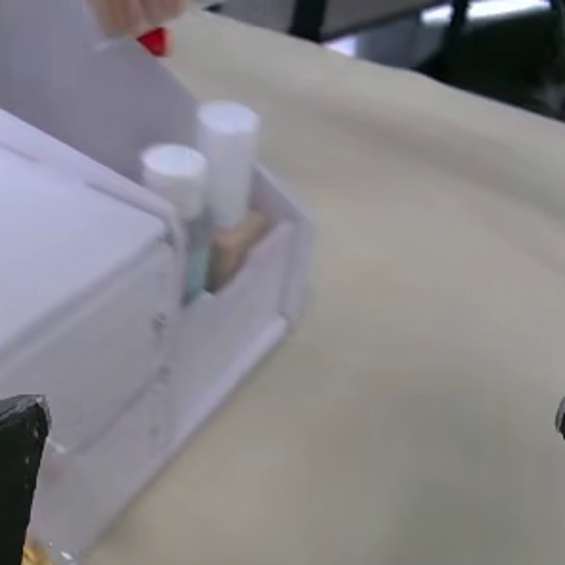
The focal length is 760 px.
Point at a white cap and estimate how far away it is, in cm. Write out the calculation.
Pixel: (228, 125)
Edge pixels: (228, 102), (228, 226)
Size in the image = 226 - 102 = 124 px
Real size ≈ 5.2 cm
Depth = focal length * real size / size in the image = 760 * 5.2 / 124 = 31.9 cm
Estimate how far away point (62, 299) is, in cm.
20.9
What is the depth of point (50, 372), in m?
0.20
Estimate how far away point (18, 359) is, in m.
0.19
